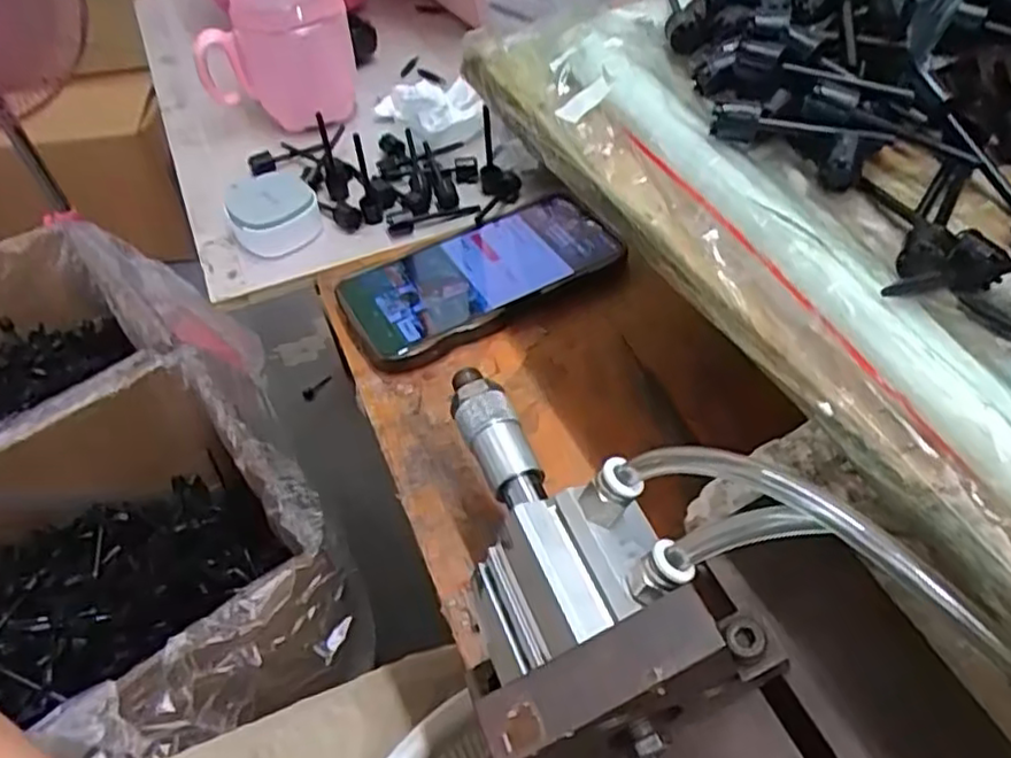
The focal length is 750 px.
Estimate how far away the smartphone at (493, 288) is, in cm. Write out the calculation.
Edges: (354, 340), (610, 230)
Actual size parallel to the image plane: about 16.5 cm
Size in the image = sqrt((610 - 354)^2 + (340 - 230)^2) = 279 px
Distance = focal length * actual size / size in the image = 750 * 16.5 / 279 = 44.4 cm
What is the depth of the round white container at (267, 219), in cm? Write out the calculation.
Edges: (230, 225), (318, 203)
Actual size parallel to the image plane: about 6.0 cm
Size in the image = sqrt((318 - 230)^2 + (225 - 203)^2) = 91 px
Distance = focal length * actual size / size in the image = 750 * 6.0 / 91 = 49.5 cm
